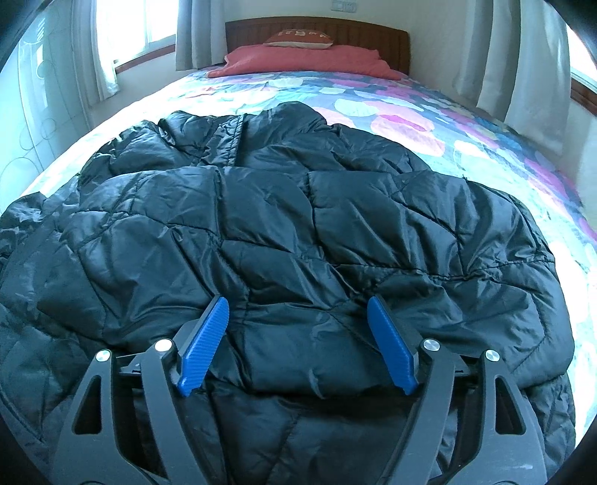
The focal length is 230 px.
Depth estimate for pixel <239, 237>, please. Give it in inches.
4.7
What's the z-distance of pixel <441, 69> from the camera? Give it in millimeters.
713
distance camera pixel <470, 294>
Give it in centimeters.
9.6
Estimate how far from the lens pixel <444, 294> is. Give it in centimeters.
10.1
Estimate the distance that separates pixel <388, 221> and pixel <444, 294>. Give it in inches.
2.0
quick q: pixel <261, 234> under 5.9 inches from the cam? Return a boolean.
True
